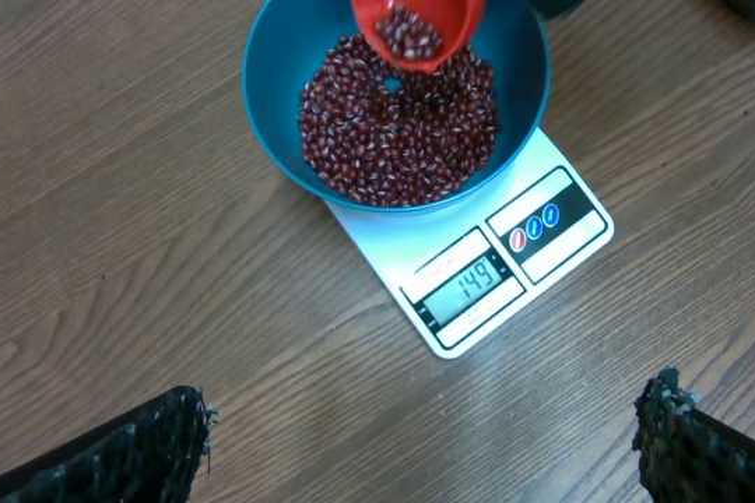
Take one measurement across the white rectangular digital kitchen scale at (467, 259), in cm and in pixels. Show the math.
True span ≈ 15.1 cm
Opposite edges: (386, 285), (563, 158)
Span in pixels = √((563 - 386)² + (285 - 158)²) = 218 px
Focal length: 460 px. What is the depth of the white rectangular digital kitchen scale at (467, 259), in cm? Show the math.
Depth = focal length × true span / span in pixels = 460 × 15.1 / 218 = 31.9 cm
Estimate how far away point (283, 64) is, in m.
0.275
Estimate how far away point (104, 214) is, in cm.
34.2
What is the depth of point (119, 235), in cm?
33.8
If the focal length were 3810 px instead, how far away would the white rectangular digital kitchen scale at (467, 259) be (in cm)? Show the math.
Depth = focal length × true span / span in pixels = 3810 × 15.1 / 218 = 263.9 cm
